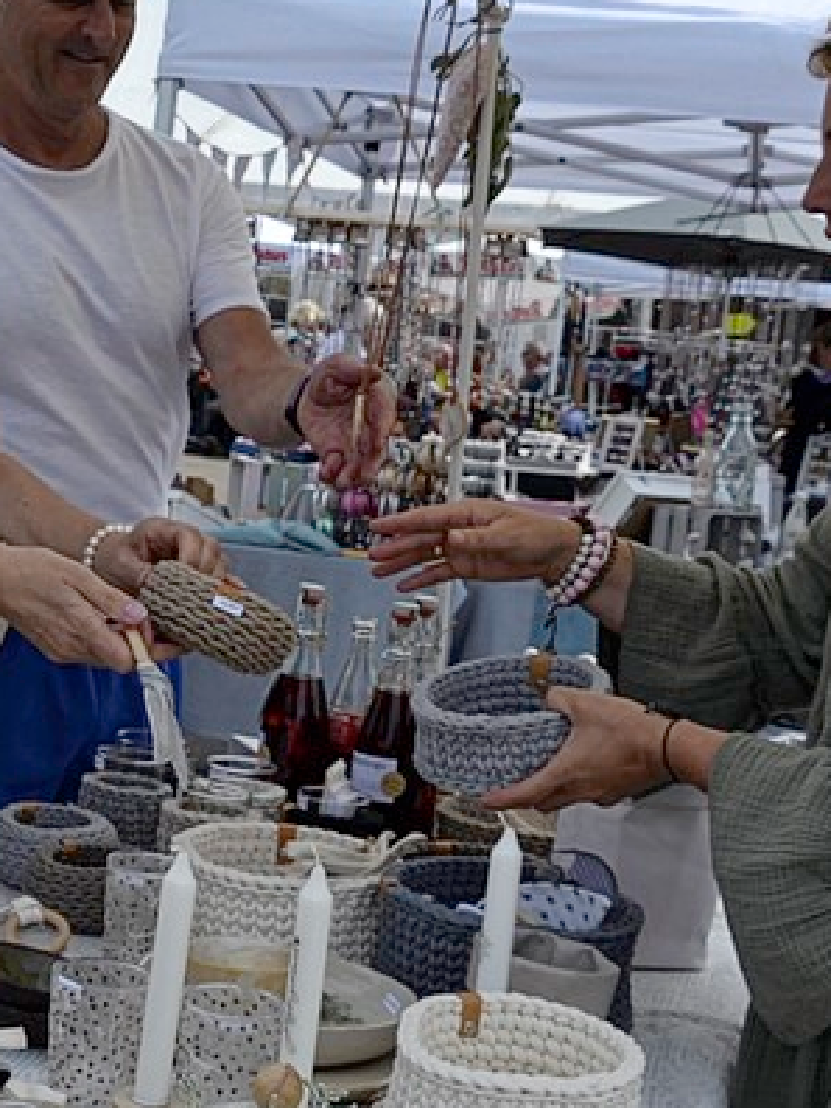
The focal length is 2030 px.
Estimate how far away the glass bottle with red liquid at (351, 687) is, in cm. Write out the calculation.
Edge pixels: (373, 620), (336, 755)
Physical size ~ 17.4 cm
Size in the image = sqrt((373 - 336)**2 + (755 - 620)**2) = 140 px
Distance = focal length * physical size / size in the image = 2030 * 17.4 / 140 = 252.3 cm
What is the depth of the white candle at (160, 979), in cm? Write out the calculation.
Edge pixels: (184, 851), (149, 1107)
Physical size ~ 18.8 cm
Size in the image = sqrt((184 - 149)**2 + (1107 - 851)**2) = 258 px
Distance = focal length * physical size / size in the image = 2030 * 18.8 / 258 = 147.9 cm
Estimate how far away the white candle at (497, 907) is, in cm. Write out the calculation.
Edge pixels: (508, 823), (488, 995)
Physical size ~ 14.1 cm
Size in the image = sqrt((508 - 488)**2 + (995 - 823)**2) = 173 px
Distance = focal length * physical size / size in the image = 2030 * 14.1 / 173 = 165.5 cm
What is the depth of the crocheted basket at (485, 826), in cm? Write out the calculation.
Edge pixels: (432, 821), (555, 834)
Physical size ~ 12.8 cm
Size in the image = sqrt((555 - 432)**2 + (834 - 821)**2) = 124 px
Distance = focal length * physical size / size in the image = 2030 * 12.8 / 124 = 209.5 cm
